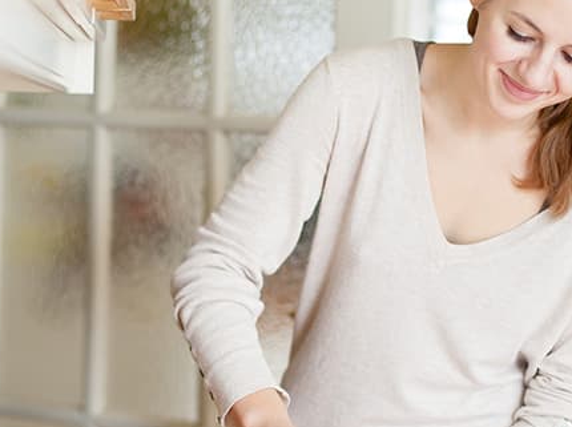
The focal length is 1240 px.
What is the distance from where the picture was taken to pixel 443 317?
1.50 m

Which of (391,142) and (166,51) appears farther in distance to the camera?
(166,51)

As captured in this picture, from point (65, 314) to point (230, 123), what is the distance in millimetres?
503

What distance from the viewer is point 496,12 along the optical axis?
138 centimetres

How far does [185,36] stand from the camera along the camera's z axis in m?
2.37

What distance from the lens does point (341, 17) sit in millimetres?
2293

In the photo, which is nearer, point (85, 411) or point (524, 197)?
point (524, 197)

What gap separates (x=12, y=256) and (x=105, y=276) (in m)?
0.19

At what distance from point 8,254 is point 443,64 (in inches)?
46.0

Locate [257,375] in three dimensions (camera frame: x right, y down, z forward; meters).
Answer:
(-0.03, 0.17, 1.31)

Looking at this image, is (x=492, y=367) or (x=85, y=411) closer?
(x=492, y=367)

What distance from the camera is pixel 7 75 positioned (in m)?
0.99

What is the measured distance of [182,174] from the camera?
7.89ft

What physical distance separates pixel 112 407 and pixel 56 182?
0.45 m

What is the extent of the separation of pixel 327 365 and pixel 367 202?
21cm

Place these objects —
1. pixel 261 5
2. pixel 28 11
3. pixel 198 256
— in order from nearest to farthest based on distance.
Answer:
1. pixel 28 11
2. pixel 198 256
3. pixel 261 5

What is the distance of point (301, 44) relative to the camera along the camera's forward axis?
235 centimetres

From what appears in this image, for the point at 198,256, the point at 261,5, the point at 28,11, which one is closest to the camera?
the point at 28,11

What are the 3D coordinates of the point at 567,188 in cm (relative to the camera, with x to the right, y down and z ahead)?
(34, -3, 151)

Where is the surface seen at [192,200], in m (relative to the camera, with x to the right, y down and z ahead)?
(-0.18, -0.03, 2.41)

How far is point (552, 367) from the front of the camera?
1519 millimetres

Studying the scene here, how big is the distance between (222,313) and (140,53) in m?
1.12

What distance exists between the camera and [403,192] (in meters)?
1.52
